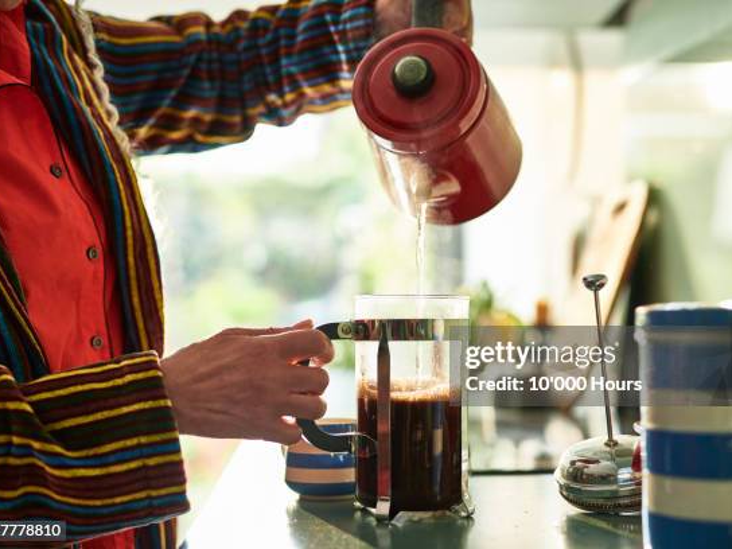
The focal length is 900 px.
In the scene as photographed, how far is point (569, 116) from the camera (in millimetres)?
2627

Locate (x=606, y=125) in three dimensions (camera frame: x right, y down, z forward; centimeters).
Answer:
(68, -42, 255)

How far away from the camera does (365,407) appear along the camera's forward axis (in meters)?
0.83

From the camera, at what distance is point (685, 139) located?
1.81 meters

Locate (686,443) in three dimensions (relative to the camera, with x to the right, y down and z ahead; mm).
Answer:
(191, 101, 534)

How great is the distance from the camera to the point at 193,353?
2.35 feet

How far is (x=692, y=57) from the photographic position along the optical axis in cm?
171

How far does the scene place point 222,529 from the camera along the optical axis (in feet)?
2.73

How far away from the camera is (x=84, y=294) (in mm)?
848

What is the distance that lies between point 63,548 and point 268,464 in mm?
428

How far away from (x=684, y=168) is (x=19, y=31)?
4.39 ft

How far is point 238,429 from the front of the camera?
71 cm

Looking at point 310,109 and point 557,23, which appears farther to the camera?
point 557,23

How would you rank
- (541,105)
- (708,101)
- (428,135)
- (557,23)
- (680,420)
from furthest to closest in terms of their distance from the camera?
1. (541,105)
2. (557,23)
3. (708,101)
4. (428,135)
5. (680,420)

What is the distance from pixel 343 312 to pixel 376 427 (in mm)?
4970

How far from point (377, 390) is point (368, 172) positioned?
20.2ft

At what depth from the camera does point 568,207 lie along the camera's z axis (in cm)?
279

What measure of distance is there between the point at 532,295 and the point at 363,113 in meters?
2.41

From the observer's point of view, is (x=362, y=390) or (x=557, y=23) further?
(x=557, y=23)

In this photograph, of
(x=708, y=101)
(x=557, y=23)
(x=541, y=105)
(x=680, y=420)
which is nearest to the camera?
(x=680, y=420)

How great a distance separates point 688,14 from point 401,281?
3923 millimetres

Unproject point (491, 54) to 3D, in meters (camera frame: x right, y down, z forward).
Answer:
(0.37, -0.64, 2.61)

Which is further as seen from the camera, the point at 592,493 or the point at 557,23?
the point at 557,23
